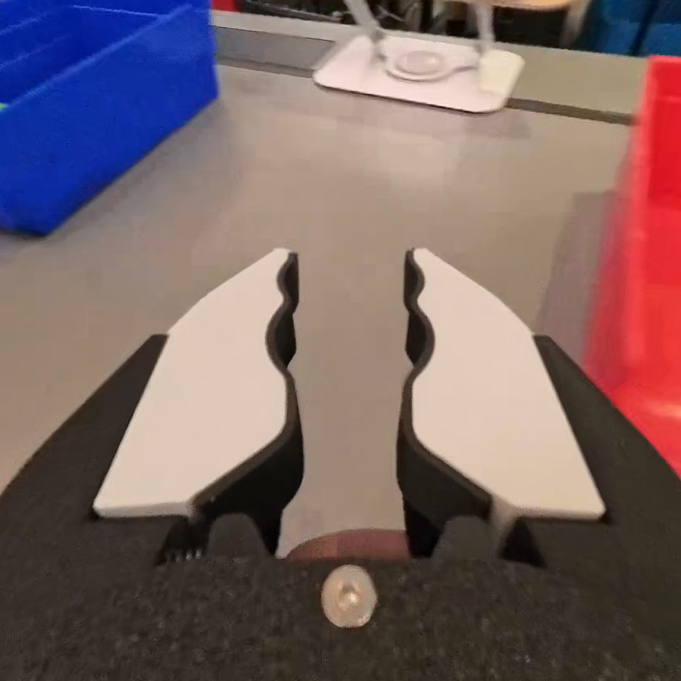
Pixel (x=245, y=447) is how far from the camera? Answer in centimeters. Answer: The camera is 7 centimetres from pixel (x=245, y=447).
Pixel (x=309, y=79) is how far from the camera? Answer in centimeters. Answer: The camera is 52 centimetres from pixel (x=309, y=79).
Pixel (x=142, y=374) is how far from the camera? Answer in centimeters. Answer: The camera is 9 centimetres from pixel (x=142, y=374).
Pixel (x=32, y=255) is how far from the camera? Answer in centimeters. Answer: The camera is 36 centimetres from pixel (x=32, y=255).
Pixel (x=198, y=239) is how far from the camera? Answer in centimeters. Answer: The camera is 36 centimetres from pixel (x=198, y=239).
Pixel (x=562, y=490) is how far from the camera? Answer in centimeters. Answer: The camera is 7 centimetres from pixel (x=562, y=490).
